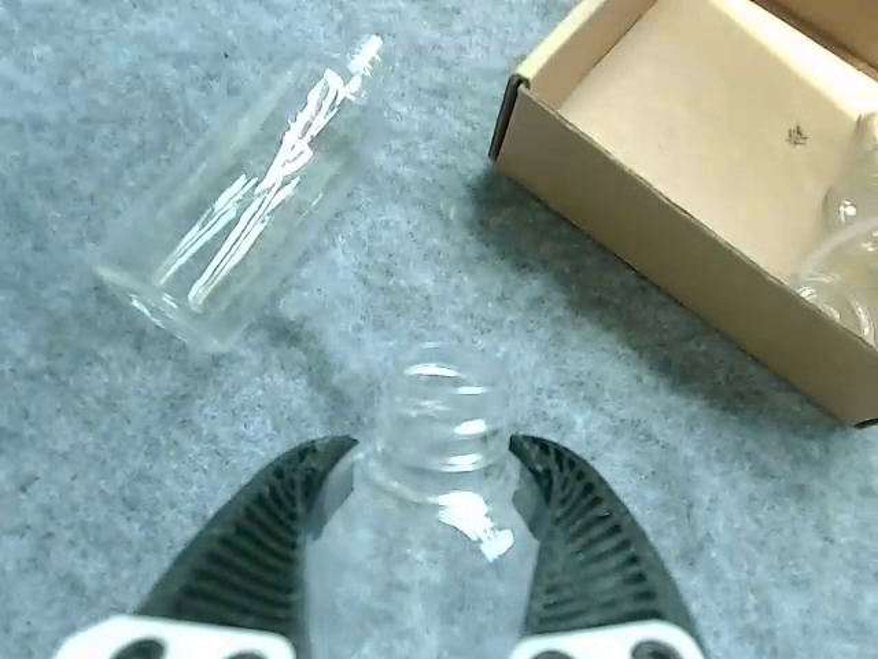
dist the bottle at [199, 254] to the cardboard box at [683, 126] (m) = 0.178
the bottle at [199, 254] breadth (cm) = 5.0
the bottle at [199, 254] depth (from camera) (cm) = 19.4
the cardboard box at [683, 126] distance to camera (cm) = 23.3
